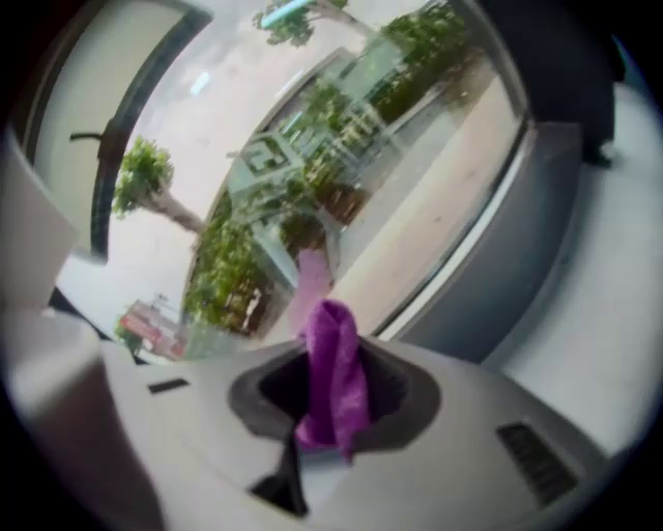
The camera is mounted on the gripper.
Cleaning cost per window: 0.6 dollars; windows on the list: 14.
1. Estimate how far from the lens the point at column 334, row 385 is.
In camera coordinates, the point at column 334, row 385 has a depth of 82 millimeters.
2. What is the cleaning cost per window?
0.6 dollars
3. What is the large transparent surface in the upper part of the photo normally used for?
It lets light in and lets people see outside while keeping out wind and rain.
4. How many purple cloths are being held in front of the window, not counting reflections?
Just one
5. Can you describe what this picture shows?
A fisheye view shows a purple cloth in front of a window, with trees, greenery and a paved path outside.
